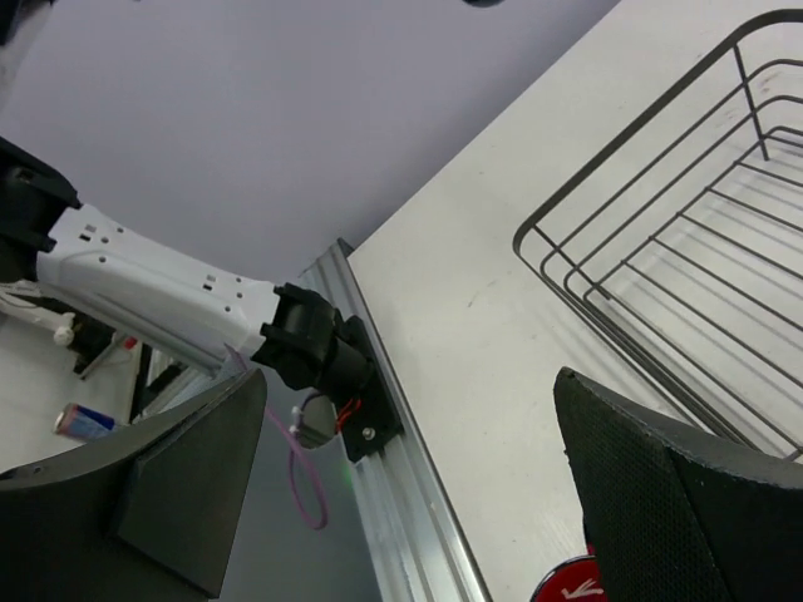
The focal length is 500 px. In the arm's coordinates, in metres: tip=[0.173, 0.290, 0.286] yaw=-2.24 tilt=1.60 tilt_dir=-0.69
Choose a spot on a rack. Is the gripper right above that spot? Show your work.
Rack: at (668, 243)
Where the gripper would land: (668, 561)
Offset right in the image: about 0.083 m
Offset up in the image: about 0.242 m
Image right, in the arm's axes = (cos(yaw), sin(yaw)) = (cos(-2.24), sin(-2.24)) = (-0.620, -0.784)
Image up, in the arm's axes = (-sin(yaw), cos(yaw)) = (0.784, -0.620)
Move = offset right * image right + offset up * image up = 0.083 * (-0.620, -0.784) + 0.242 * (0.784, -0.620) = (0.138, -0.215) m
New position = tip + move = (0.173, 0.290) + (0.138, -0.215) = (0.311, 0.075) m
Distance to move = sqrt(0.138^2 + (-0.215)^2) = 0.255 m
Lined up (within 0.02 m)? 0.255 >= 0.02, so no
